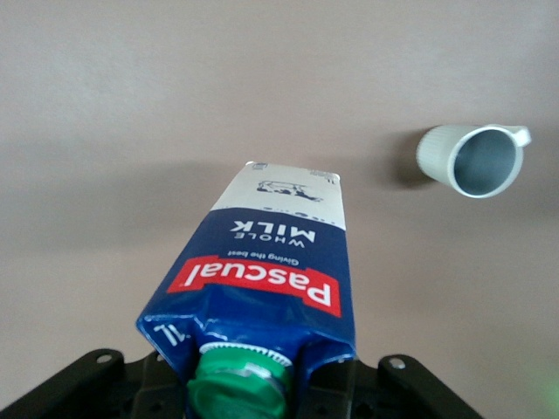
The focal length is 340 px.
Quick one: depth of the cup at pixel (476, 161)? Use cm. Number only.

44.9

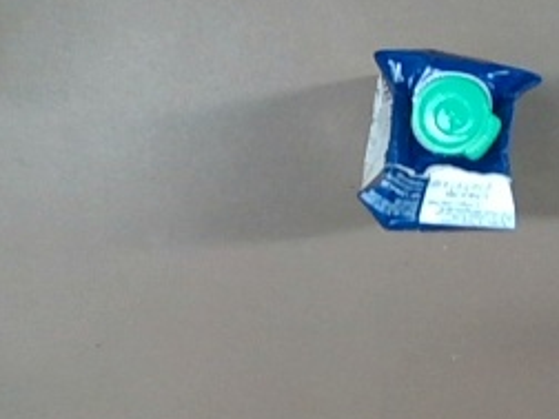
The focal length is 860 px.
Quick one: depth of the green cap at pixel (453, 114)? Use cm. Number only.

34.0

